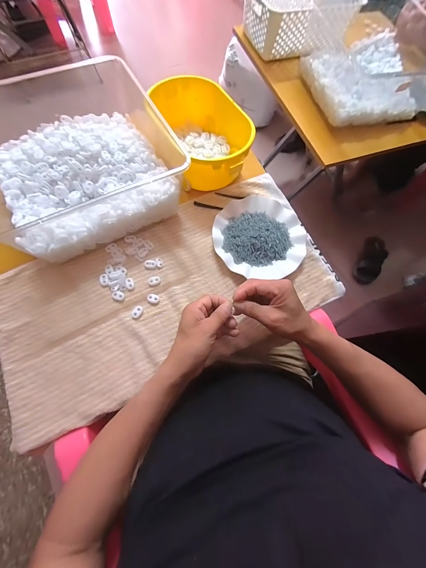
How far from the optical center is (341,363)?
0.35 meters

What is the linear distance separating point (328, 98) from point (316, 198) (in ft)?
2.03

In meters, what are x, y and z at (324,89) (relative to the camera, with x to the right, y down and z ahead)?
(0.289, -0.507, 0.600)

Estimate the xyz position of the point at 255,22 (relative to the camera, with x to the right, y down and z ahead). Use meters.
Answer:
(0.121, -0.753, 0.658)

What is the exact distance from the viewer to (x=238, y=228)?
0.46m

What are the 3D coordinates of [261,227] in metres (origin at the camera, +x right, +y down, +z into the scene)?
(0.096, -0.114, 0.464)

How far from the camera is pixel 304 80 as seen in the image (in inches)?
26.43

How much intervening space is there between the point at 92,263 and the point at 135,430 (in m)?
0.30

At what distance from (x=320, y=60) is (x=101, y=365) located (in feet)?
2.99

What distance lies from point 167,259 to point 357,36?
1.10 m

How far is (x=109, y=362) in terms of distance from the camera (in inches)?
15.01

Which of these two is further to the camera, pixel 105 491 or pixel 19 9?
pixel 19 9

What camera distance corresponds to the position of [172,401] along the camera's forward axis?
0.31m

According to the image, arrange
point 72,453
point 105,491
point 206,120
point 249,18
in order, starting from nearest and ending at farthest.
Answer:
point 105,491
point 72,453
point 206,120
point 249,18

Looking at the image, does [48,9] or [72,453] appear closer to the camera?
[72,453]

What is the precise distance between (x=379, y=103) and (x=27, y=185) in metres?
0.83

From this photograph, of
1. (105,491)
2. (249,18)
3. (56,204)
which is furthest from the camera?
(249,18)

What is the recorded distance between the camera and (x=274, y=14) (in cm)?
59.5

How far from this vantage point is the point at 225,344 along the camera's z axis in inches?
15.75

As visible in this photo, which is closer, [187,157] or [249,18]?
[187,157]

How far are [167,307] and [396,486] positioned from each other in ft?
1.16

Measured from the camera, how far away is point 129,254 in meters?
0.44

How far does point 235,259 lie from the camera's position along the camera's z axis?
44.5 cm
